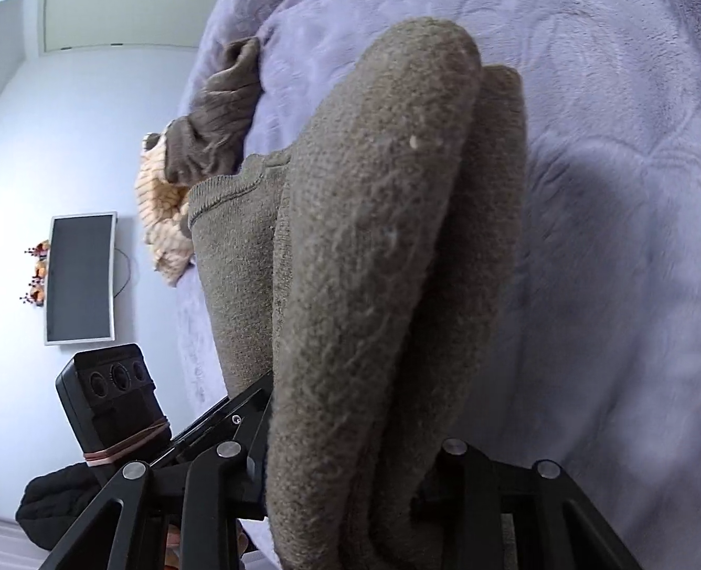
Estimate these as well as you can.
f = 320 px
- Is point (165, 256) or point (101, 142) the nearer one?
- The closer one is point (165, 256).
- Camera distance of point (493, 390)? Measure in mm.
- Around 130 mm.
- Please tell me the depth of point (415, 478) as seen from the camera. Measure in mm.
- About 63 mm.
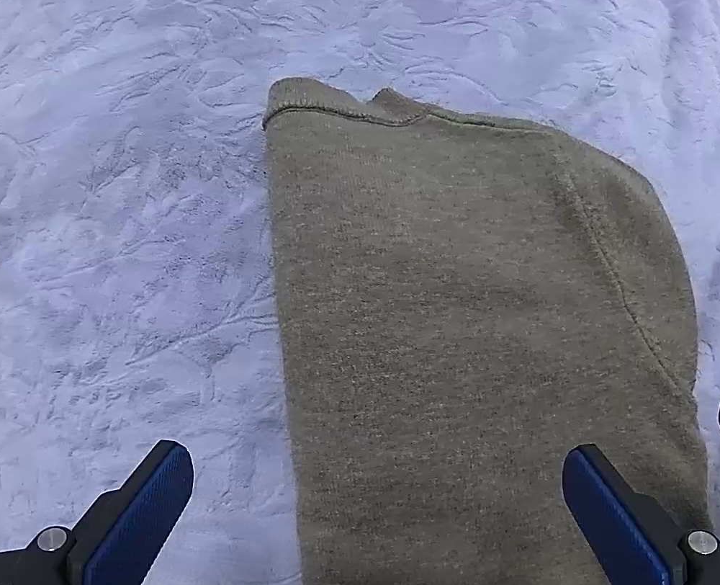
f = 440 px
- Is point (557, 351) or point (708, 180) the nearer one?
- The closer one is point (557, 351).
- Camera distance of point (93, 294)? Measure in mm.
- Around 214 mm.
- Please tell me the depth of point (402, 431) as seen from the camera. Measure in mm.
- About 161 mm.
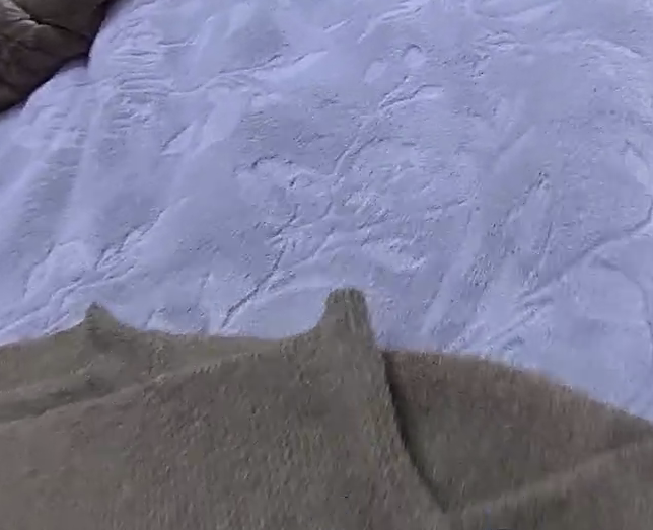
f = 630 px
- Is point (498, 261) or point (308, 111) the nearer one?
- The closer one is point (498, 261).
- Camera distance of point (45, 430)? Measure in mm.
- Around 224 mm.
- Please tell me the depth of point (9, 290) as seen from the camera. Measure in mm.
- About 280 mm.
